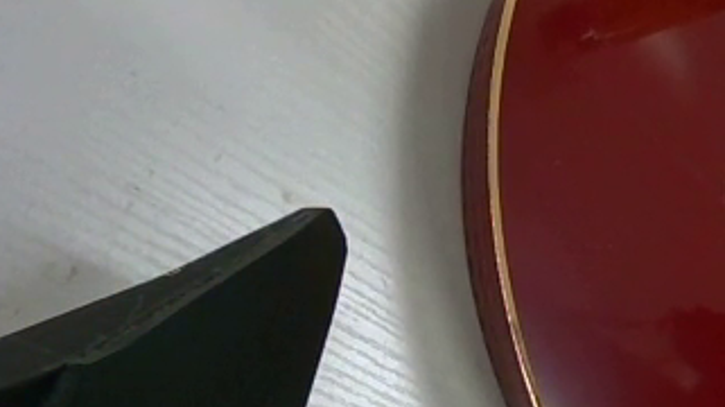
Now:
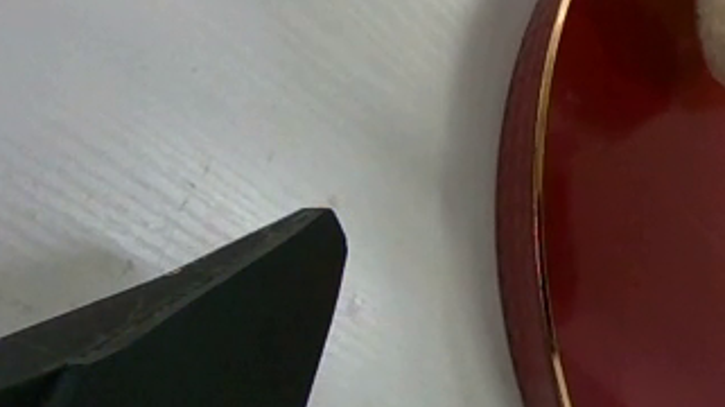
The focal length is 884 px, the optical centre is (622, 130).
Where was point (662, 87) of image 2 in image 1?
[639, 62]
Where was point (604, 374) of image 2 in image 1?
[586, 356]
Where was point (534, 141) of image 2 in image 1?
[489, 124]
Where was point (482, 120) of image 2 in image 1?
[444, 107]
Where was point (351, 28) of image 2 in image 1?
[299, 22]
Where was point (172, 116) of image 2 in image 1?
[113, 120]
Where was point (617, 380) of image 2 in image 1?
[601, 363]
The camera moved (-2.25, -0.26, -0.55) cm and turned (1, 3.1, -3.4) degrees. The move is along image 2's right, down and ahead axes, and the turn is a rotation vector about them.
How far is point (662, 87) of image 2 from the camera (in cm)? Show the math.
Match in image 1: (639, 62)
Lens distortion: small
With the camera's turn undone = (639, 62) rotated by (-1, -3.1, 3.4) degrees = (595, 77)
Shift in x = 595 − 662 = -67 px
Pixels from centre = 595 − 622 = -27 px
Depth = (focal length × move right − pixels from centre × move ahead) / shift = (884 × (-2.25) − (-27) × (-0.55)) / (-67) = (-1989 − 14.85) / (-67) = -2003.85 / (-67) = 29.9 cm
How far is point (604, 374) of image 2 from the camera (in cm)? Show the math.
Match in image 1: (586, 356)
Lens distortion: small
With the camera's turn undone = (586, 356) rotated by (-1, -3.1, 3.4) degrees = (524, 369)
Shift in x = 524 − 604 = -80 px
Pixels from centre = 524 − 622 = -98 px
Depth = (focal length × move right − pixels from centre × move ahead) / shift = (884 × (-2.25) − (-98) × (-0.55)) / (-80) = (-1989 − 53.9) / (-80) = -2042.9 / (-80) = 25.5 cm
